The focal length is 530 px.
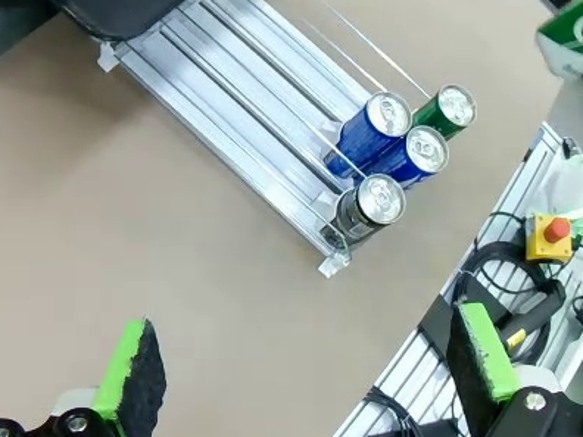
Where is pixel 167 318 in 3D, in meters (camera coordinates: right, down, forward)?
(-0.132, 0.108, 0.553)

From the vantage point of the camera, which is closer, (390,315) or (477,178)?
(390,315)

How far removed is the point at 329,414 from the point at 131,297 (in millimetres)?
255

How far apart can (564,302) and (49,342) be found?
85.4 centimetres

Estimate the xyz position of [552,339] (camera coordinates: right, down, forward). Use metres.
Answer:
(0.476, 0.226, 0.880)

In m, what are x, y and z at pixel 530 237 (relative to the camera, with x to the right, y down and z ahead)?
(0.415, 0.038, 0.865)

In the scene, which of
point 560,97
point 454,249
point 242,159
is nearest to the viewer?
point 242,159

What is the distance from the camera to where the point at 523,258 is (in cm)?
89.6

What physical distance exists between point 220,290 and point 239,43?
12.42 inches

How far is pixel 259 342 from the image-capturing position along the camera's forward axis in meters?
0.58

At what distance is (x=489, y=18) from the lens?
0.84 metres

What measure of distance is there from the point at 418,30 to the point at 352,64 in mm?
148

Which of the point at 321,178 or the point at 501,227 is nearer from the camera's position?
the point at 321,178

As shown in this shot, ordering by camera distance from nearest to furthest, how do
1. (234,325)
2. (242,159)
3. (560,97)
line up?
(234,325) < (242,159) < (560,97)

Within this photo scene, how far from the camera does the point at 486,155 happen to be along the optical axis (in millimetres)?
747

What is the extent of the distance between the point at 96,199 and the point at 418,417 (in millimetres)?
566

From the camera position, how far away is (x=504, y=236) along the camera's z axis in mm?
901

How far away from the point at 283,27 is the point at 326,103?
4.88 inches

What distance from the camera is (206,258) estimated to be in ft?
1.91

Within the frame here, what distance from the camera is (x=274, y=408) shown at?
564 mm

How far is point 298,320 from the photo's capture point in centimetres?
59.9

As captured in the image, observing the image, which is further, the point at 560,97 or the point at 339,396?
the point at 560,97

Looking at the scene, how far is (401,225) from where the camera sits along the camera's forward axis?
67.1 cm
